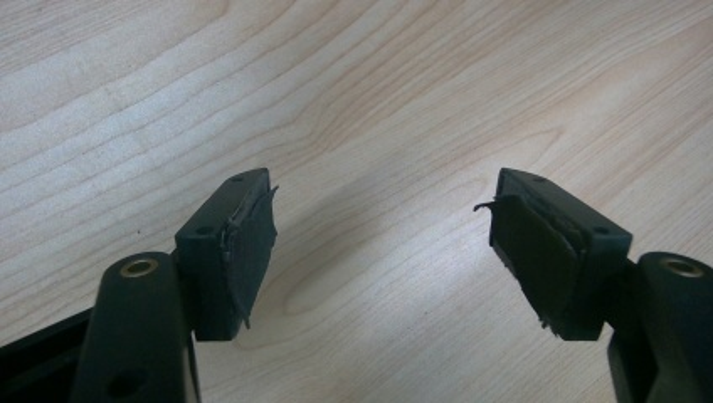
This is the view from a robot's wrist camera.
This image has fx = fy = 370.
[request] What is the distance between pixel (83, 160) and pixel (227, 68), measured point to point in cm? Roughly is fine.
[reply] approx. 6 cm
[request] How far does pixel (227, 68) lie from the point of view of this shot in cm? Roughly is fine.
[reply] approx. 15 cm
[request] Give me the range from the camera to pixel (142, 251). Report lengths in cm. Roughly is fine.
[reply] approx. 14 cm
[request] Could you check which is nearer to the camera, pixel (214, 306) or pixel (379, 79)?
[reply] pixel (214, 306)
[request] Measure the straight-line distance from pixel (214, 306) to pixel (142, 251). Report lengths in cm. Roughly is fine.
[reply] approx. 8 cm
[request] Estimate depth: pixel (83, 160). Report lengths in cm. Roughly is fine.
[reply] approx. 14 cm
